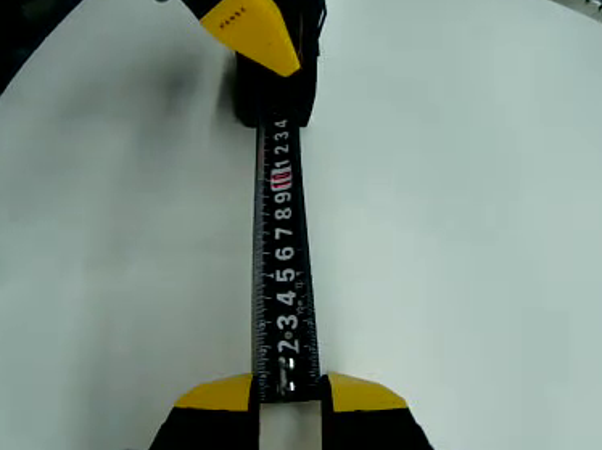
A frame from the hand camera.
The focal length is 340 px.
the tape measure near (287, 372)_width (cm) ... 2.2
